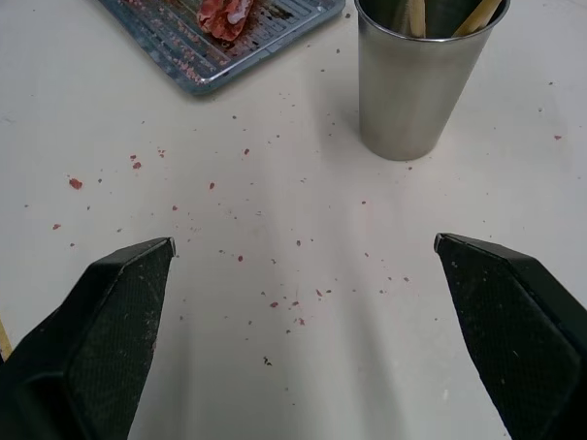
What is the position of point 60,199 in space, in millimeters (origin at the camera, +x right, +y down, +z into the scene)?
(-153, -14, 247)

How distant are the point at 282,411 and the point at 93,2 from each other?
0.381 m

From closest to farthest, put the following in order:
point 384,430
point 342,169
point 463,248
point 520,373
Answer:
point 520,373 < point 463,248 < point 384,430 < point 342,169

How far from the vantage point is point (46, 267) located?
22.2 centimetres

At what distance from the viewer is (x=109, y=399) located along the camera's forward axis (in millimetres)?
65

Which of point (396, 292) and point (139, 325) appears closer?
point (139, 325)

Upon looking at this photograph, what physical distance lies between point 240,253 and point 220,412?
0.270 ft

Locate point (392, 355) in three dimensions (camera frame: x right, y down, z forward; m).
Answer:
(0.048, 0.066, 0.185)

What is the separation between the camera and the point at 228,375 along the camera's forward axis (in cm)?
18.7

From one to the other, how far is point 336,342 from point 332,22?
0.796 feet

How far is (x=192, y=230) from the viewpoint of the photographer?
22.8 cm

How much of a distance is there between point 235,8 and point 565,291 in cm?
29.3

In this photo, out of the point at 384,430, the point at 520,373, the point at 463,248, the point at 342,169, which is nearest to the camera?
the point at 520,373

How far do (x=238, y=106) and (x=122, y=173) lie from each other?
3.61 inches

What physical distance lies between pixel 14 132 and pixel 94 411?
0.975 feet

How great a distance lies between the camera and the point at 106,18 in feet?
1.088

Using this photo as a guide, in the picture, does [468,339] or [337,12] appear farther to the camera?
[337,12]

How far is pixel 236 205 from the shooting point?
234 millimetres

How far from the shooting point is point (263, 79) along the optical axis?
0.279 m

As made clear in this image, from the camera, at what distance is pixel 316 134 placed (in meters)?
0.254

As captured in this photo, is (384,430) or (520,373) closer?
(520,373)

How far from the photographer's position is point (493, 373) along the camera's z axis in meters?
0.077

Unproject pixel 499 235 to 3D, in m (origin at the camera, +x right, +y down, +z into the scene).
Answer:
(0.114, 0.009, 0.210)
